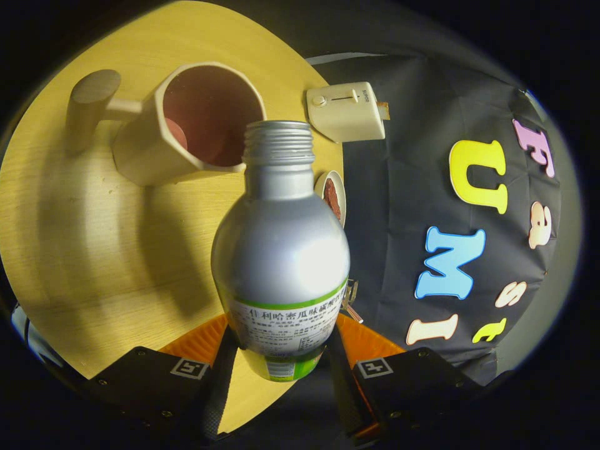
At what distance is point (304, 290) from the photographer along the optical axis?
7.4 cm

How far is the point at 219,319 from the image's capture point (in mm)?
121

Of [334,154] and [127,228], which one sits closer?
[127,228]

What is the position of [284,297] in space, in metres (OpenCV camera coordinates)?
(-0.006, 0.031, 0.073)

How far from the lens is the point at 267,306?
0.246 ft

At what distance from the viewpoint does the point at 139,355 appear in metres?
0.05

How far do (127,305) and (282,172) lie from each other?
0.831 feet

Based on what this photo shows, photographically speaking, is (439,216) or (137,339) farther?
(439,216)

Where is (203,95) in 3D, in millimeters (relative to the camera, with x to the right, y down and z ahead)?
(-97, -159, 155)

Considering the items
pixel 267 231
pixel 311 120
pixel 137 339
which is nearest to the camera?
pixel 267 231

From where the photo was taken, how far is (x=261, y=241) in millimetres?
72

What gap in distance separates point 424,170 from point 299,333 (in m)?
0.78

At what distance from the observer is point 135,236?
0.18 metres

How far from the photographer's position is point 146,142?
0.11 meters

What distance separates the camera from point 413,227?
0.68m

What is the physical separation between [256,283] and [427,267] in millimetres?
799

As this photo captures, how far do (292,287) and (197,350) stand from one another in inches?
2.87

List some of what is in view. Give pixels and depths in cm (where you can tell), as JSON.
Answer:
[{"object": "cream angular cup", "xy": [189, 125], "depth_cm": 20.2}, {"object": "small round coaster", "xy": [334, 197], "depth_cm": 57.0}, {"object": "silver metal bottle", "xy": [280, 250], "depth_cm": 7.1}, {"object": "wooden table", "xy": [86, 250]}]
